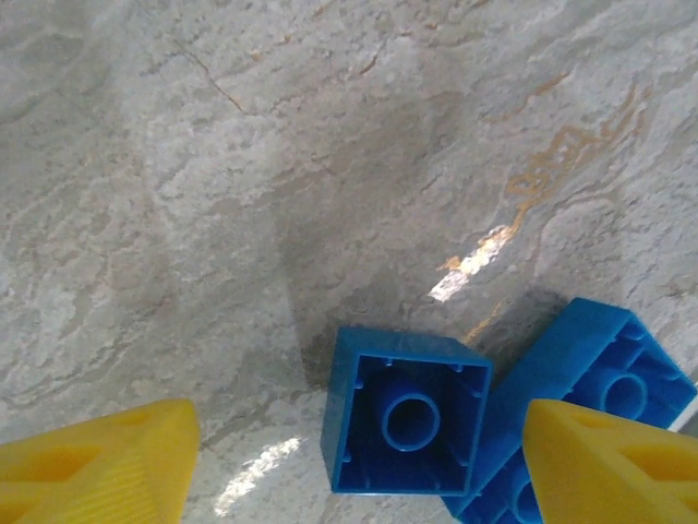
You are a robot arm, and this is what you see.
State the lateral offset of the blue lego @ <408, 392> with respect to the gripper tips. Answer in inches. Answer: Approximately 0.4 in right.
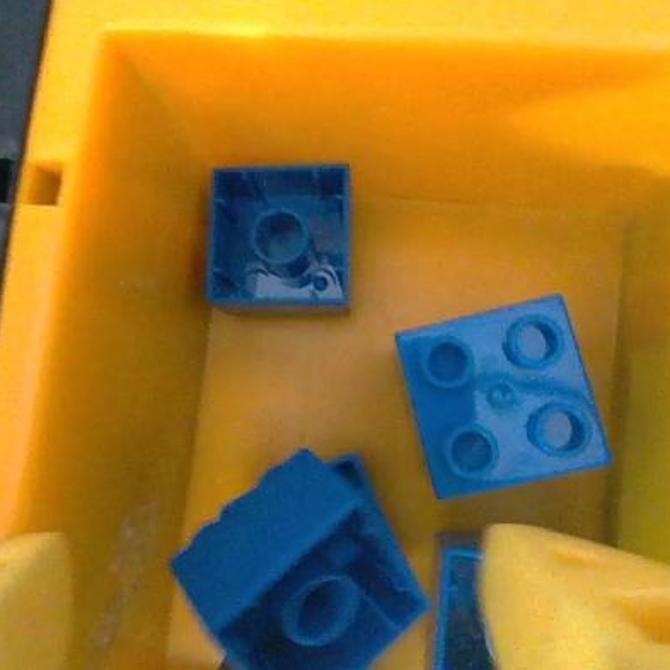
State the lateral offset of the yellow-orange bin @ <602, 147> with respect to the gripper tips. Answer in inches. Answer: Approximately 2.3 in right.
